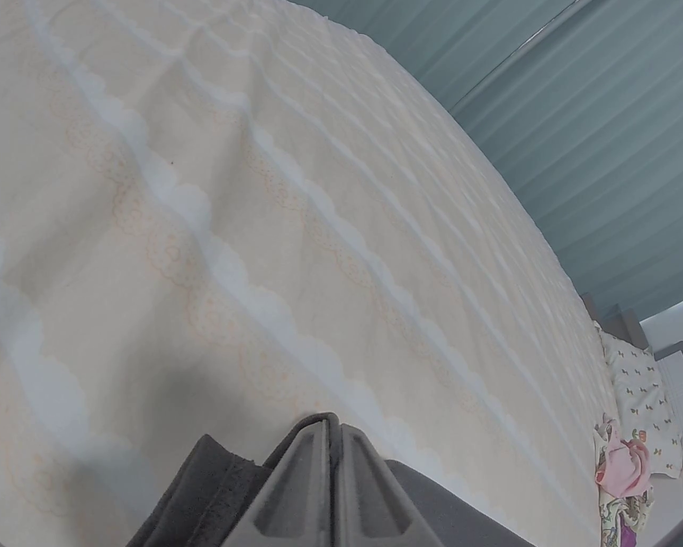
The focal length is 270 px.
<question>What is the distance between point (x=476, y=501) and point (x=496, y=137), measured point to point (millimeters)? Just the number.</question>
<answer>1460</answer>
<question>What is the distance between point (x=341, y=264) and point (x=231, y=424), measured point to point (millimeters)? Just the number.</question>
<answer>97</answer>
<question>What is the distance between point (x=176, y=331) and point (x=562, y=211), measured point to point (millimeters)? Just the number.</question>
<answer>1654</answer>
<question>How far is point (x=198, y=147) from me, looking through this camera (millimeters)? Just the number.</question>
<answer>125</answer>
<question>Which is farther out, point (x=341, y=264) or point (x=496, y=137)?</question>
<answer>point (x=496, y=137)</answer>
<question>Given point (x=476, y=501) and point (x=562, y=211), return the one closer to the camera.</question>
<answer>point (x=476, y=501)</answer>
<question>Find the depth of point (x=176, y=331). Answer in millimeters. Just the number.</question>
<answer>84</answer>
